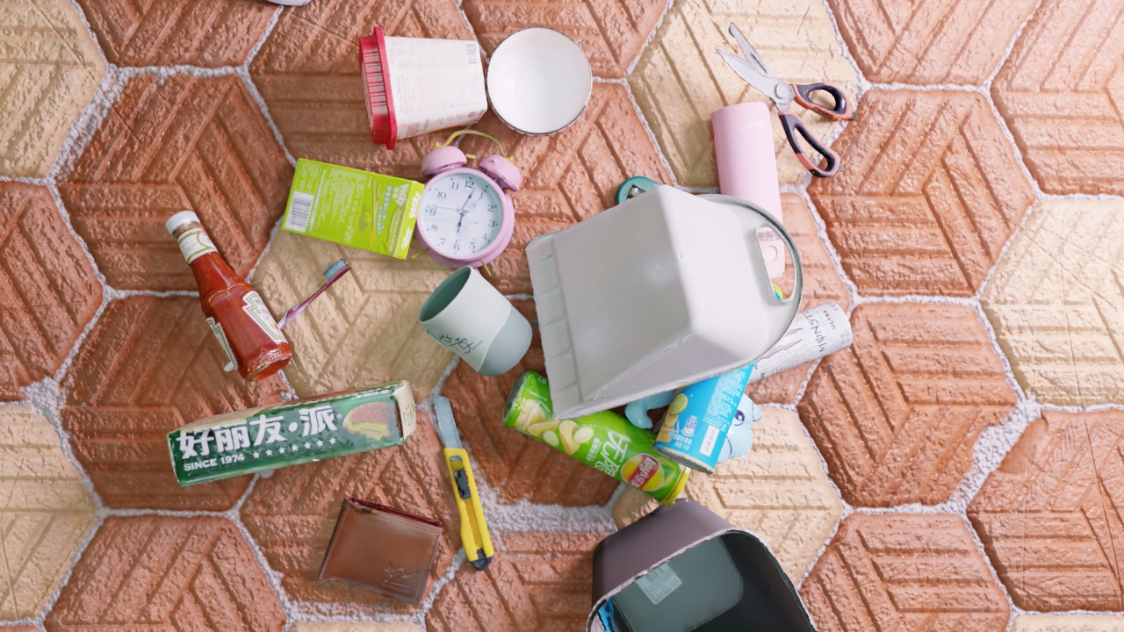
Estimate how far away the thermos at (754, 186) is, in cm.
91.8
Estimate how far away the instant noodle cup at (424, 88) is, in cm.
88.1
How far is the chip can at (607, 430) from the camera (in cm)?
91.8
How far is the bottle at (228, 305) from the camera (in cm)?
89.3
